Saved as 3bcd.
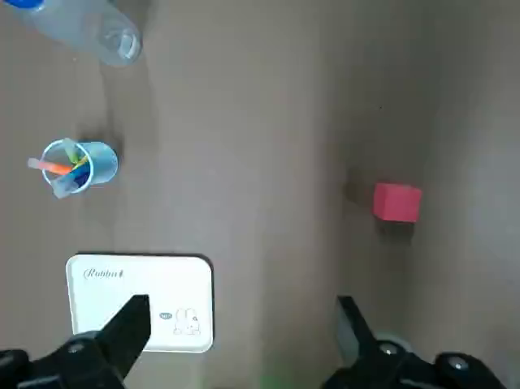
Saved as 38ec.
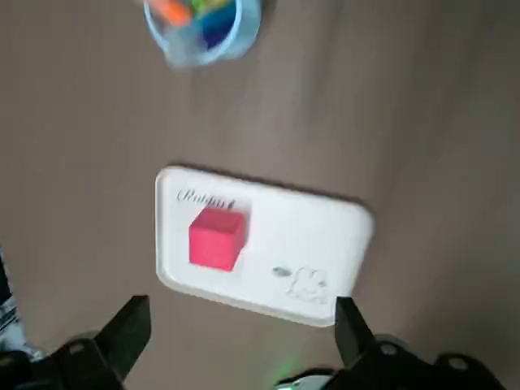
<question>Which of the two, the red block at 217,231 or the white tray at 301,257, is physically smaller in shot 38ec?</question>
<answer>the red block</answer>
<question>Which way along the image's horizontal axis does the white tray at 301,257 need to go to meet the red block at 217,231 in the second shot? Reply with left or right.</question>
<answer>left</answer>
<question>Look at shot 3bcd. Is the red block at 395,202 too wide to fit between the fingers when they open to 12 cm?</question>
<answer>no</answer>
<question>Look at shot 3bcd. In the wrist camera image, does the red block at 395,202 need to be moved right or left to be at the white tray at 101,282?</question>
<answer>left</answer>
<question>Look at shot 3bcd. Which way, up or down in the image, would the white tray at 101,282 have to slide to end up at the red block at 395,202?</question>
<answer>up</answer>
